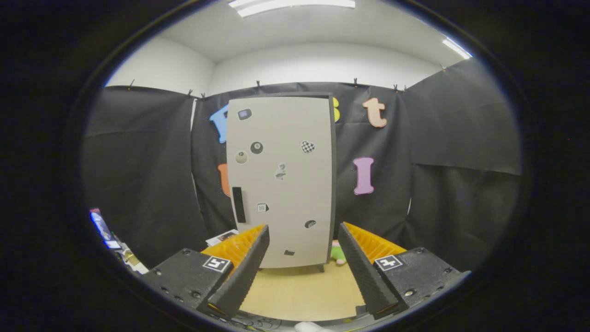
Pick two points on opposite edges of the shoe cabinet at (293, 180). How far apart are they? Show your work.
Real size ~ 33.2 cm
Edges: (228, 181), (334, 180)
Apparent size = sqrt((334 - 228)**2 + (181 - 180)**2) = 106 px
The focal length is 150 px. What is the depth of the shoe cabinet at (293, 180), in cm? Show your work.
Depth = focal length * real size / apparent size = 150 * 33.2 / 106 = 47.0 cm
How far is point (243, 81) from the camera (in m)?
1.068
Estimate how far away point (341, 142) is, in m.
1.008
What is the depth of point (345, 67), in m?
1.002
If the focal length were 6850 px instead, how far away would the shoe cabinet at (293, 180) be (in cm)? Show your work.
Depth = focal length * real size / apparent size = 6850 * 33.2 / 106 = 2145.5 cm
